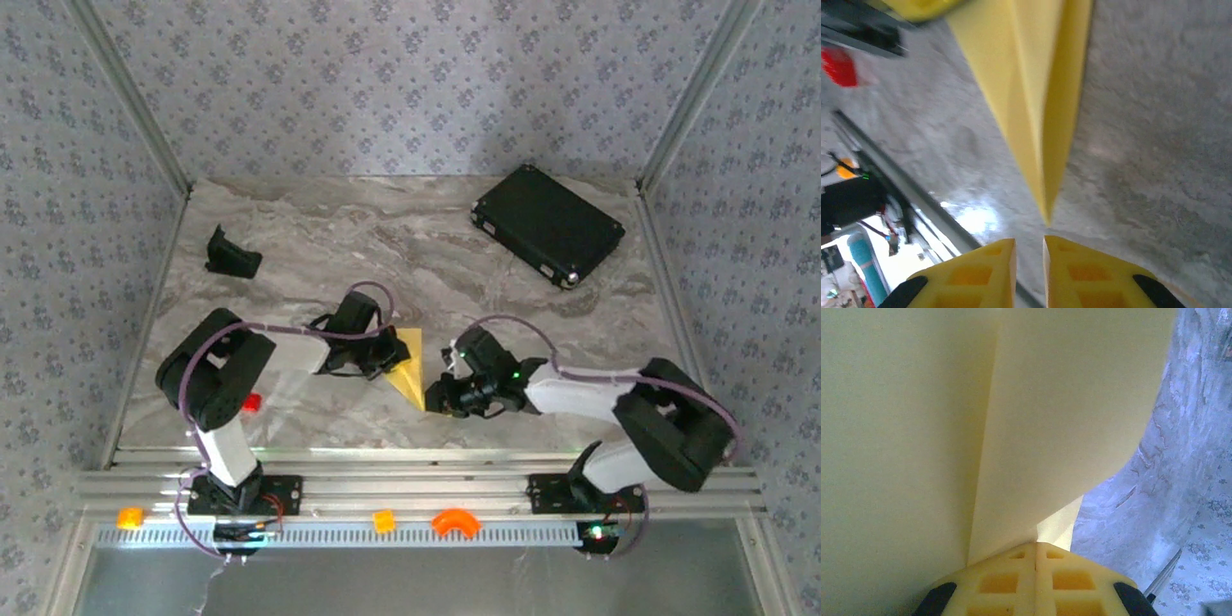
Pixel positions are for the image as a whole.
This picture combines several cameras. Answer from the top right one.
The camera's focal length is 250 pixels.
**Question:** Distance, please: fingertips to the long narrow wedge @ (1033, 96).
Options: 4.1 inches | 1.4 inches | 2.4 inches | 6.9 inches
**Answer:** 2.4 inches

